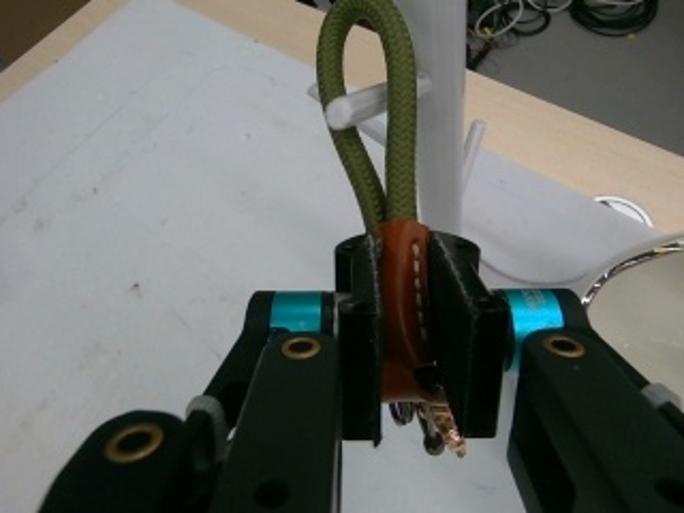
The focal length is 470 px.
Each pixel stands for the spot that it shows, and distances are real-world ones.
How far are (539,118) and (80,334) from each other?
39.8cm

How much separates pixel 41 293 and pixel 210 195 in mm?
155

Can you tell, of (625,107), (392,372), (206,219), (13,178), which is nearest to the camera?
(392,372)

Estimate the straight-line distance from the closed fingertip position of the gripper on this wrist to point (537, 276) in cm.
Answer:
21.2

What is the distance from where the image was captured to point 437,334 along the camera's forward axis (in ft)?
0.31

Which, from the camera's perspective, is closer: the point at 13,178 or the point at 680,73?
the point at 13,178

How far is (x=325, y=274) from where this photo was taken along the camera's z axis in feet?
1.09

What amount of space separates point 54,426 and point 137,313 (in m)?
0.09

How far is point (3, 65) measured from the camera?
1.70m

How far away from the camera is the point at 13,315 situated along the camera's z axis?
0.37 metres

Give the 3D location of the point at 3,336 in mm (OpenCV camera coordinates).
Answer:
(-263, 62, 365)

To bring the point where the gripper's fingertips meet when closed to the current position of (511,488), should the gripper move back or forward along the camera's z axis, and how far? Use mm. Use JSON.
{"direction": "forward", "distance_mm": 141}

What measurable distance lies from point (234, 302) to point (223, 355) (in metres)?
0.04

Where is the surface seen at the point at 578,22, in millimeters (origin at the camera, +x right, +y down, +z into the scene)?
(646, -641, 1243)

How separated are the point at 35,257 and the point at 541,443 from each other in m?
0.44

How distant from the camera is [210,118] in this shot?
427 millimetres

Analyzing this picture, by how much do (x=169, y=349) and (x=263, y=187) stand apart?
144 mm

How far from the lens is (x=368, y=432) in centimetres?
8.3

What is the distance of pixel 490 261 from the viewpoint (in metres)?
0.31

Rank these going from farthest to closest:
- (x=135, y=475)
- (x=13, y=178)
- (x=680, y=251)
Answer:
1. (x=13, y=178)
2. (x=680, y=251)
3. (x=135, y=475)

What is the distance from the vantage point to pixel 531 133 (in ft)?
1.21

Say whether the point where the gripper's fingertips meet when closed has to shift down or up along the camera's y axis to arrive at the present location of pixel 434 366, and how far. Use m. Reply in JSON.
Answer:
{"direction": "down", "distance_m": 0.017}

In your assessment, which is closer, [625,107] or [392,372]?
[392,372]

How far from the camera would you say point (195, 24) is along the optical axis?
49.5cm

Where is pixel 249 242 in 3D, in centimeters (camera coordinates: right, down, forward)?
(-7.1, -1.1, 35.9)

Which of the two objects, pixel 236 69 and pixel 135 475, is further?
pixel 236 69

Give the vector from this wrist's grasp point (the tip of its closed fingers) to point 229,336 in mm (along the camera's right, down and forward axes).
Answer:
(-90, 50, 215)
